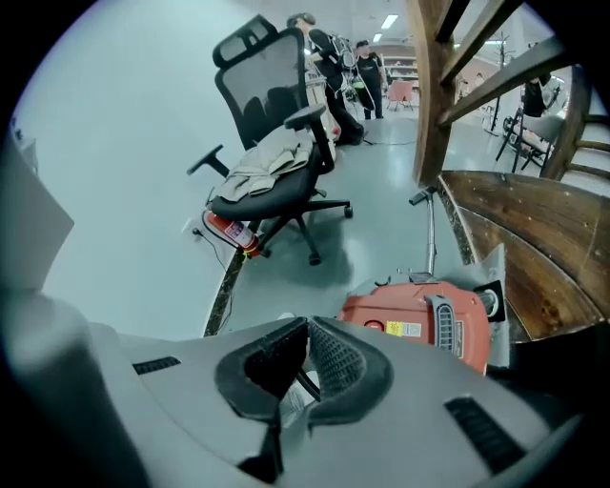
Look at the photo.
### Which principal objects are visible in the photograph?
Office chair, fire extinguisher, red machine, wooden steps, cloth, people

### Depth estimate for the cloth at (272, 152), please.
Approximately 55.1 cm.

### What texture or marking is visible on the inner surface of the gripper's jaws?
A grid-like raised texture

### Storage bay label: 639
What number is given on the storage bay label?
The storage bay label gives the number 639.

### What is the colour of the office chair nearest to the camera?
The nearest office chair is black.

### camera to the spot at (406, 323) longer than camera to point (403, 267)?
No.

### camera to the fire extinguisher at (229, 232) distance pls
Approximately 76.6 cm.

